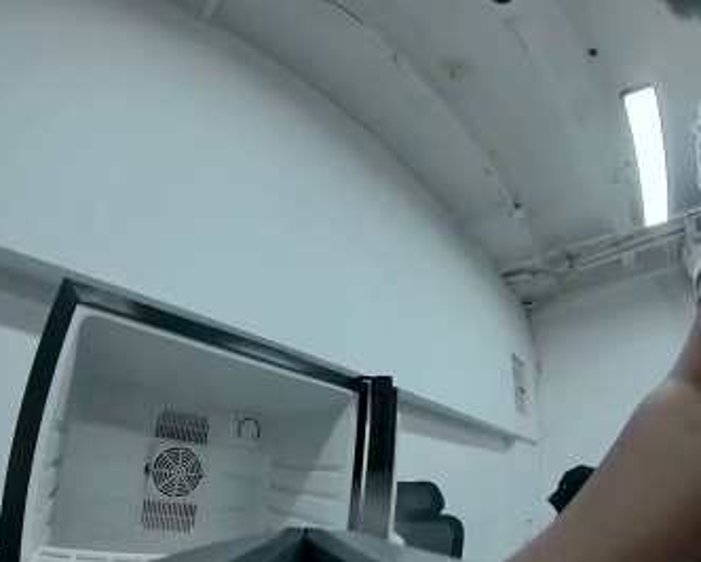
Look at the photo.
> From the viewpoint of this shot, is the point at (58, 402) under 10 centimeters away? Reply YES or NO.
NO
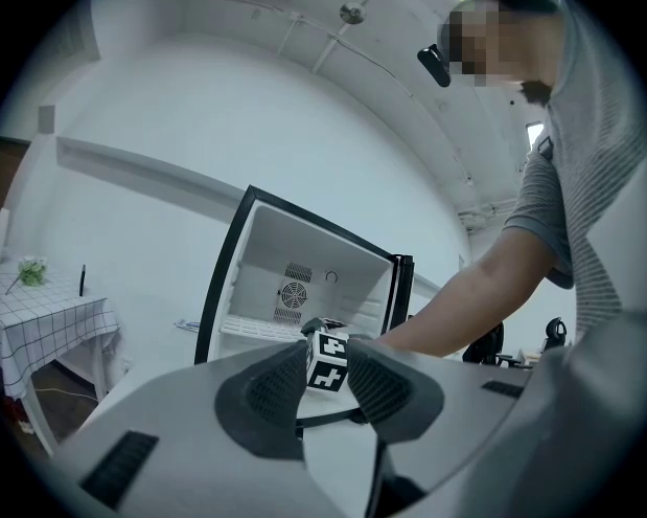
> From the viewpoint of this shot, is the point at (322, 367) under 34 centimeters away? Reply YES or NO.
YES
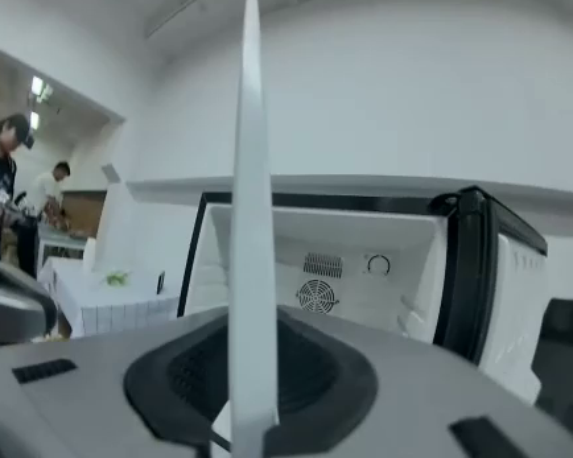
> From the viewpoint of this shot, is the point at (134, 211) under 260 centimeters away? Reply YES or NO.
YES
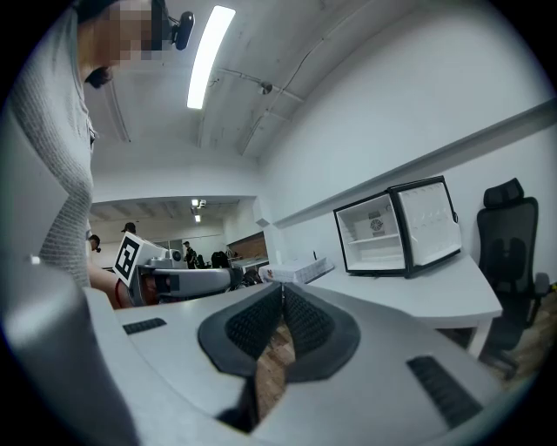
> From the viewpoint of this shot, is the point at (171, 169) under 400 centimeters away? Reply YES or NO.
YES
